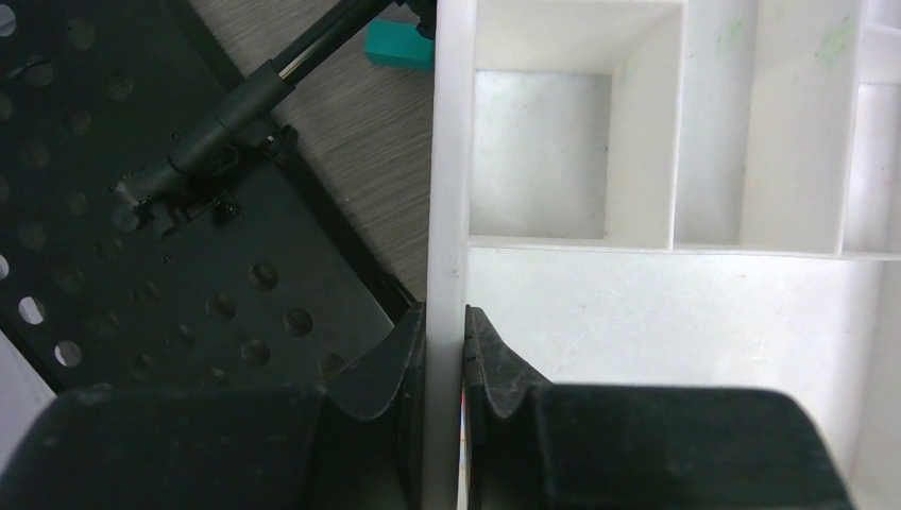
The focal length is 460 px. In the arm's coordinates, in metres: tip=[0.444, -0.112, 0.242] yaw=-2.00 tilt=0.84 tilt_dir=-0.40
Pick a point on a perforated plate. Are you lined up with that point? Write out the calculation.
Perforated plate: pixel (245, 303)
Going straight down, the gripper lands at: (455, 274)
Offset right in the picture ≈ -0.160 m
Offset up in the picture ≈ -0.023 m
Picture right, in the arm's axes = (cos(yaw), sin(yaw)) = (cos(-2.00), sin(-2.00)) = (-0.416, -0.909)
Picture up, in the arm's axes = (-sin(yaw), cos(yaw)) = (0.909, -0.416)
Move = offset right · picture right + offset up · picture up = -0.160 · (-0.416, -0.909) + (-0.023) · (0.909, -0.416) = (0.046, 0.155) m
New position = tip + move = (0.444, -0.112) + (0.046, 0.155) = (0.490, 0.043) m
Length of the move = √(0.046² + 0.155²) = 0.162 m
Lined up (within 0.02 m)? 0.162 ≥ 0.02, so no
